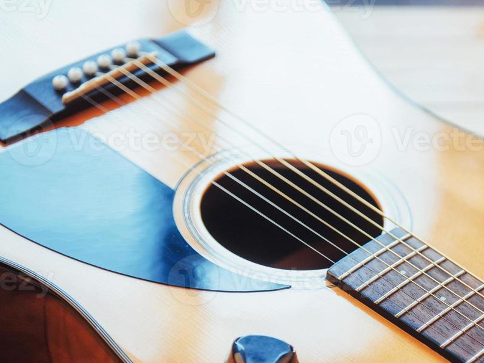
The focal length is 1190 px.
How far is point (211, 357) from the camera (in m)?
0.565
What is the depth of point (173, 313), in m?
0.580
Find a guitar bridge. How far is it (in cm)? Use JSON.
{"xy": [88, 83], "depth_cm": 68.6}
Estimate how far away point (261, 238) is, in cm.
68.5
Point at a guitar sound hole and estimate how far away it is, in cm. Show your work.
Pixel: (289, 215)
Endpoints: (202, 207), (381, 220)
Apparent size = √((381 - 202)² + (220 - 207)²) = 179 px
Actual size ≈ 10.2 cm
Depth = focal length · actual size / apparent size = 1190 · 10.2 / 179 = 67.8 cm
